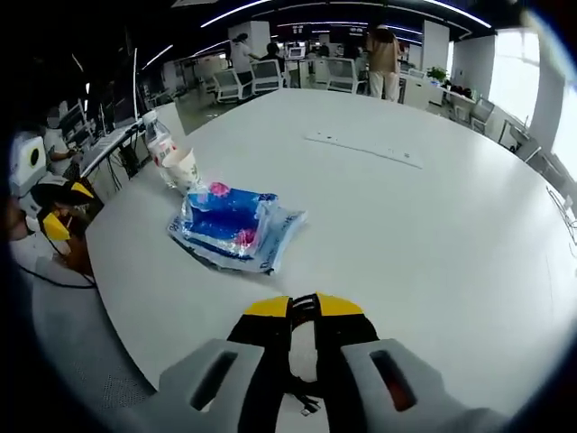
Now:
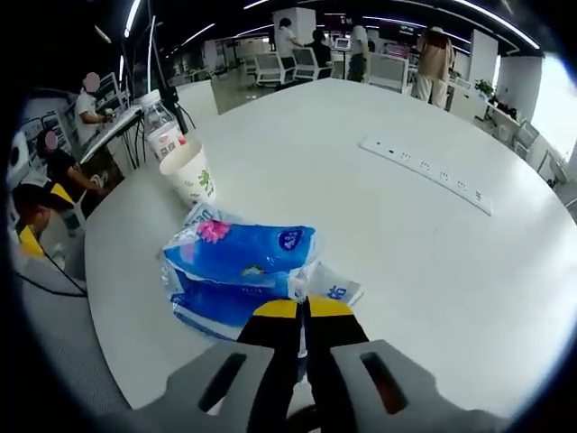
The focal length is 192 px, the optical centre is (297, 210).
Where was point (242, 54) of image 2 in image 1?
[200, 73]
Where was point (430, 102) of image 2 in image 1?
[383, 96]
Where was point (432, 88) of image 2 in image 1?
[384, 83]
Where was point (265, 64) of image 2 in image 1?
[224, 81]
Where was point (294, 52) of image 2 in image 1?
[252, 66]
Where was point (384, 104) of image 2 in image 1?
[329, 103]
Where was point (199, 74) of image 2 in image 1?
[161, 97]
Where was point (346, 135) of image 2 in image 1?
[295, 132]
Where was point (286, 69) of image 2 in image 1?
[243, 85]
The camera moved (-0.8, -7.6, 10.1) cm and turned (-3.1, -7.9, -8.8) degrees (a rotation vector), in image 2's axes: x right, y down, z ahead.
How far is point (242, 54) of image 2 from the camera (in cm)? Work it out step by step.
Same point in image 1: (200, 73)
Lens distortion: too large to triangulate
Depth by eye ~ 374.1 cm
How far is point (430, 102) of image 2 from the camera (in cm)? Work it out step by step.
Same point in image 1: (383, 96)
Lens distortion: too large to triangulate
Depth by eye ~ 173.3 cm
